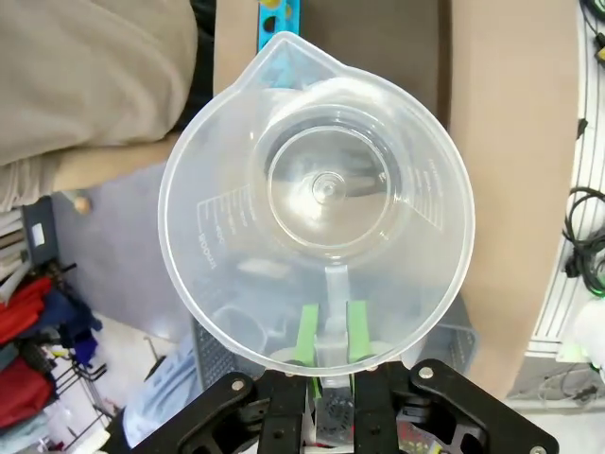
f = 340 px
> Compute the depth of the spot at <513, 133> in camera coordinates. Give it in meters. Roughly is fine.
Around 0.43 m.
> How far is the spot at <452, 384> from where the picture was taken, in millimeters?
Around 89 mm.
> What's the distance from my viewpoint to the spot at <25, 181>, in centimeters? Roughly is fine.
Around 41 cm.
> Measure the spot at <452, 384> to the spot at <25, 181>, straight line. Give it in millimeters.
Around 600 mm.
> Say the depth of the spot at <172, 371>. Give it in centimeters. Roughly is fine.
Around 143 cm.
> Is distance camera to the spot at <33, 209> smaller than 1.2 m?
No.
